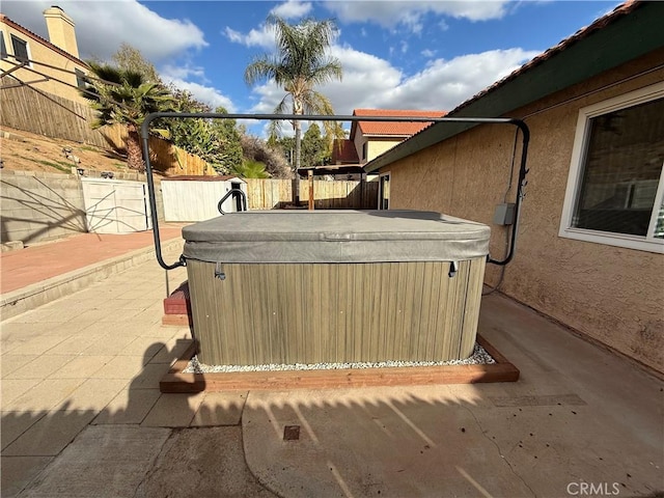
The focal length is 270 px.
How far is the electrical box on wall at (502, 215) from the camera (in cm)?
340.4
